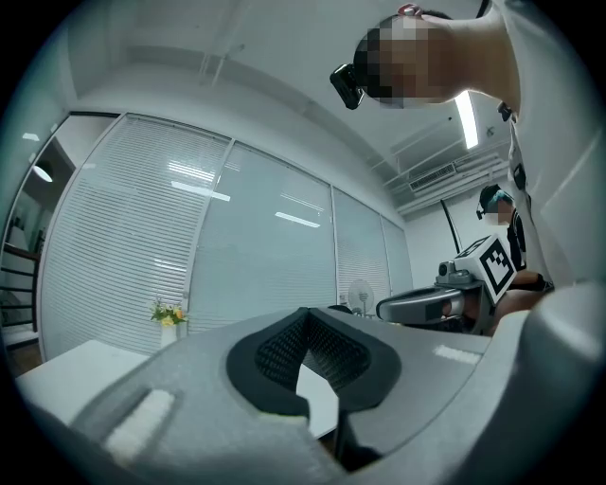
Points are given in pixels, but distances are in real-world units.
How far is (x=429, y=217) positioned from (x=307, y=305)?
3015 mm

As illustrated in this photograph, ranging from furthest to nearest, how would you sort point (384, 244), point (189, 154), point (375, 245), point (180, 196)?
point (384, 244) → point (375, 245) → point (189, 154) → point (180, 196)

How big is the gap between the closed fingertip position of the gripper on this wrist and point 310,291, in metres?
0.99

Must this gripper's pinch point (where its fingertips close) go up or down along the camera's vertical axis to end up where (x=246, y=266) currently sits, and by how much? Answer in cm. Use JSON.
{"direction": "down", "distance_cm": 10.9}

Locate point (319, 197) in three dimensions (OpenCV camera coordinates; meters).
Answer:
(0.158, -0.438, 1.397)

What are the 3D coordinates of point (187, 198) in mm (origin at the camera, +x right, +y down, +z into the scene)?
(-738, -269, 735)

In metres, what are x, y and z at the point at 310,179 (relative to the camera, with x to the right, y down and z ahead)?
(0.064, -0.634, 1.402)

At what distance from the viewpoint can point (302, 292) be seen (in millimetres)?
1005

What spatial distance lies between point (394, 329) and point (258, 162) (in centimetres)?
135.7

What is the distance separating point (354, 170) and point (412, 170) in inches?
55.93

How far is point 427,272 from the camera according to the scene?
2102 millimetres

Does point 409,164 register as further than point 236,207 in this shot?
Yes

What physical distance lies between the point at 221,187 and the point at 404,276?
273.0 cm

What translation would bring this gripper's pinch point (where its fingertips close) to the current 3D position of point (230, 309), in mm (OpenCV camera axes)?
(-432, 343, 618)

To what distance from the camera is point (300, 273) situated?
104.3 centimetres

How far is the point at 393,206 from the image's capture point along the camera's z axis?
8.594 ft

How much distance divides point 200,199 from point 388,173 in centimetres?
323.3

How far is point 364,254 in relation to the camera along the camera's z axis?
1.54 m

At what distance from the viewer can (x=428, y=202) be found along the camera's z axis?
7.038 feet

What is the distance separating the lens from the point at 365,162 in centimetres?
242.2

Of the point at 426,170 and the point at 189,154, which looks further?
the point at 426,170

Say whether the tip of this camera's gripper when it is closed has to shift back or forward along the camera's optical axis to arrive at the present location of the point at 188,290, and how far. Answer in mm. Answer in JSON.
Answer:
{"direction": "forward", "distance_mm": 509}

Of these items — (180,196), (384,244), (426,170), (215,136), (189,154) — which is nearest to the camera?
(180,196)

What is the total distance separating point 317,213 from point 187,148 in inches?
48.33

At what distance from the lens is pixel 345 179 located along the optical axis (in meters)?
1.76

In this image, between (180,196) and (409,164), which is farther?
(409,164)

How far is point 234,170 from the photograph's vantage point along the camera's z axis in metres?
0.97
